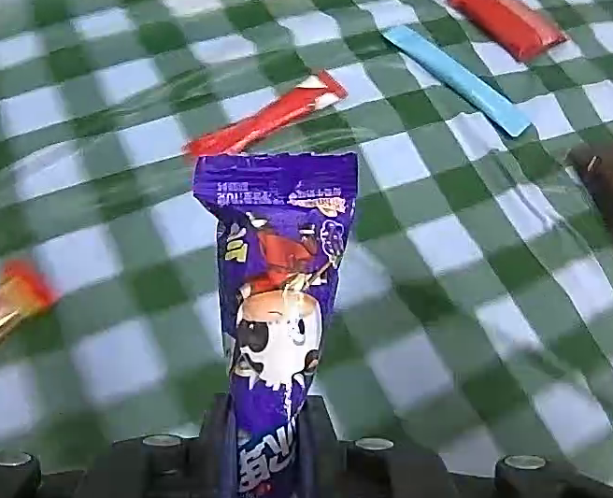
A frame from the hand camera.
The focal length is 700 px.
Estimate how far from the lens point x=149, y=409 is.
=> It's 28.5 centimeters away.
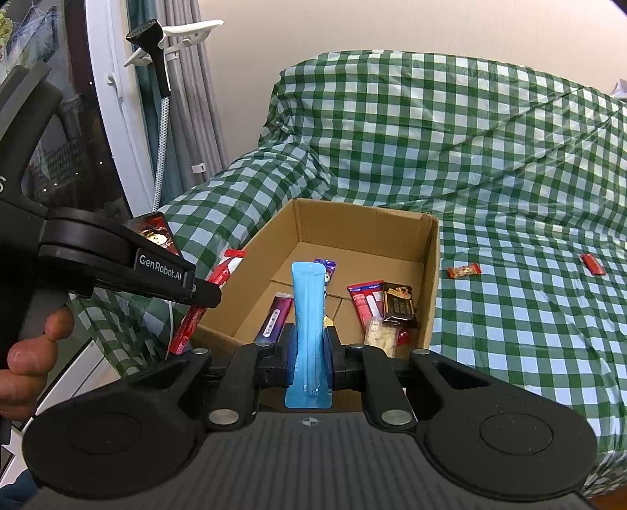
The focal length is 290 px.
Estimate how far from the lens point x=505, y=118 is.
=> It's 55.6 centimeters away.
